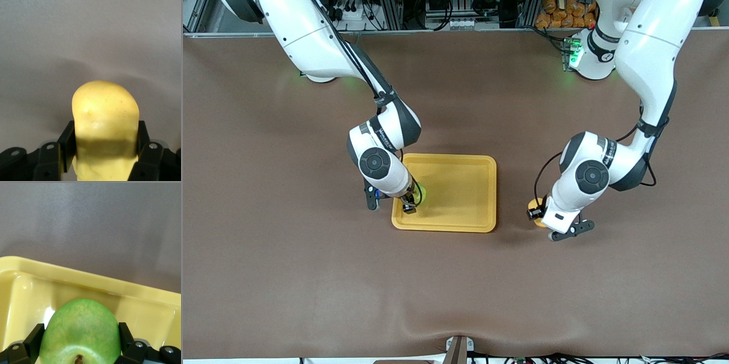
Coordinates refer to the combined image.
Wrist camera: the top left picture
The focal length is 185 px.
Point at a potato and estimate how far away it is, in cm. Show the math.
Pixel: (104, 115)
Edge pixels: (74, 130), (137, 130)
Apparent size = 137 - 74 = 63 px
True size ≈ 4.9 cm
Depth = focal length · true size / apparent size = 185 · 4.9 / 63 = 14.4 cm
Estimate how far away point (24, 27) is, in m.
0.196
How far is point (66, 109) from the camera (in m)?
0.220
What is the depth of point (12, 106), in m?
0.216
